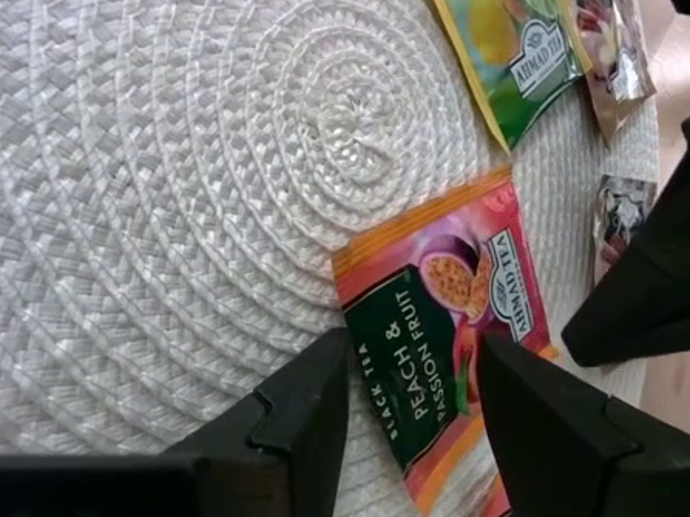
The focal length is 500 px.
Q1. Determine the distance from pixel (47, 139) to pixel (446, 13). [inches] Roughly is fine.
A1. about 4 inches

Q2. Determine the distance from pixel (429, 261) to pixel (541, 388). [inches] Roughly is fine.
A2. about 2 inches

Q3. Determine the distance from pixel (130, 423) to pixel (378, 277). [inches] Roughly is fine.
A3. about 2 inches

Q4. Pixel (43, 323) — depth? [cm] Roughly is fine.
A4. about 8 centimetres

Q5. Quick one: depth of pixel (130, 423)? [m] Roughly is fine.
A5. about 0.09 metres

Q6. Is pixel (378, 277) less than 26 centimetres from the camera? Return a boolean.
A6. true

